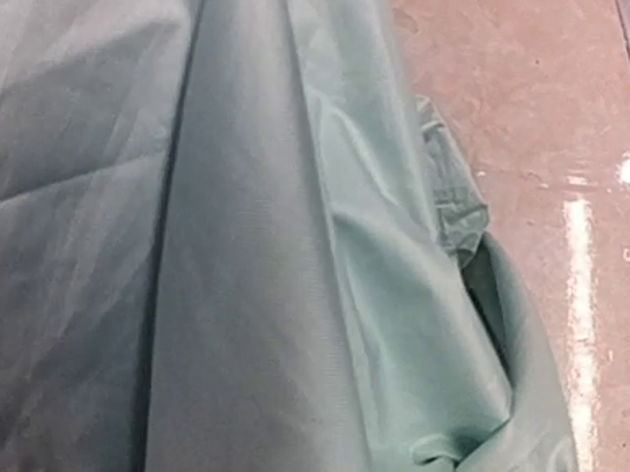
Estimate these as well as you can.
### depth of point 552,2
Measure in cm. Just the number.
27.7

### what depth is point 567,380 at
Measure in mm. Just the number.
208

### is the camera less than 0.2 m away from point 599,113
no

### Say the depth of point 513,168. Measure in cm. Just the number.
24.5

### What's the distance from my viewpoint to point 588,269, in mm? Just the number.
223

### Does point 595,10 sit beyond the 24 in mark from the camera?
no

